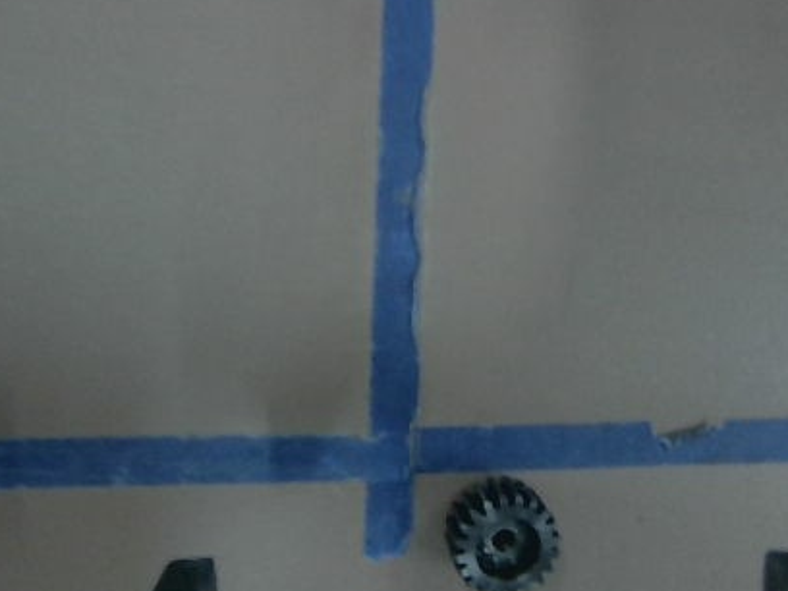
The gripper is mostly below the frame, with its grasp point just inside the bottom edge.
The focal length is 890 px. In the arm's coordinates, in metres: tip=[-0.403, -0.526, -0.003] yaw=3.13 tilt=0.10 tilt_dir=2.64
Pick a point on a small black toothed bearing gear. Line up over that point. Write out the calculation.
Small black toothed bearing gear: at (501, 534)
Where the gripper would land: (482, 570)
Error right in the picture ≈ 0.003 m
Error up in the picture ≈ 0.006 m
Picture right, in the arm's axes = (cos(yaw), sin(yaw)) = (cos(3.13), sin(3.13)) = (-1.000, 0.012)
Picture up, in the arm's axes = (-sin(yaw), cos(yaw)) = (-0.012, -1.000)
Move = error right · picture right + error up · picture up = 0.003 · (-1.000, 0.012) + 0.006 · (-0.012, -1.000) = (-0.003, -0.006) m
Goal = tip + move = (-0.403, -0.526) + (-0.003, -0.006) = (-0.406, -0.532) m
Length of the move = √((-0.003)² + (-0.006)²) = 0.007 m
Already lined up (within 0.02 m)? 0.007 < 0.02, so yes
